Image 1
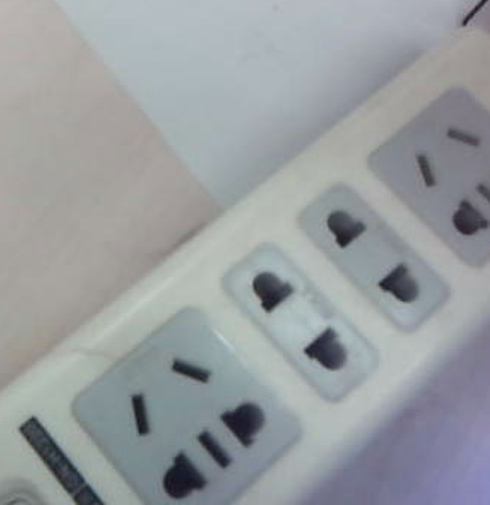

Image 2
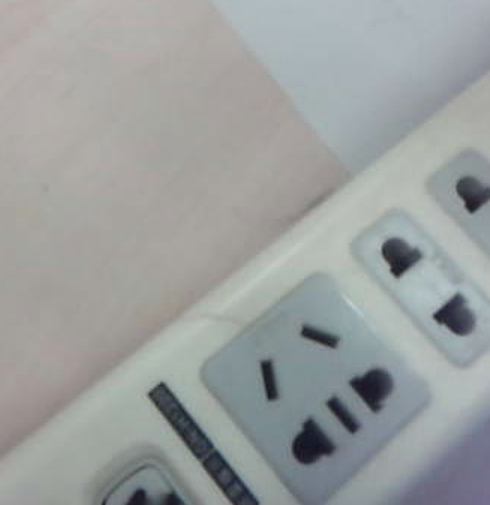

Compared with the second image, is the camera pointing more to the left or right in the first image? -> right
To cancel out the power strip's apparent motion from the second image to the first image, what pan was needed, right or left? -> left
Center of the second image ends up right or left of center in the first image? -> left
